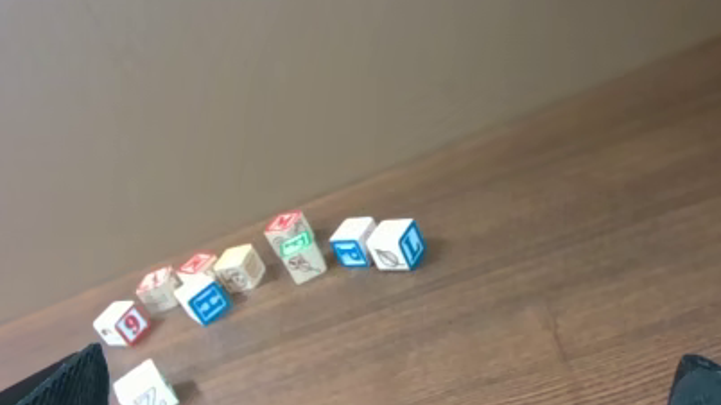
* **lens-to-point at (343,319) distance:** 443 mm.
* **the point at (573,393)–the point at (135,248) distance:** 531 mm.
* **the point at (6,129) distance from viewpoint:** 610 mm.
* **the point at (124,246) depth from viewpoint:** 682 mm.
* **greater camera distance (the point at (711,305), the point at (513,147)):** The point at (513,147).
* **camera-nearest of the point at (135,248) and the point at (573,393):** The point at (573,393).
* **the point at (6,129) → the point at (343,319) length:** 422 mm.
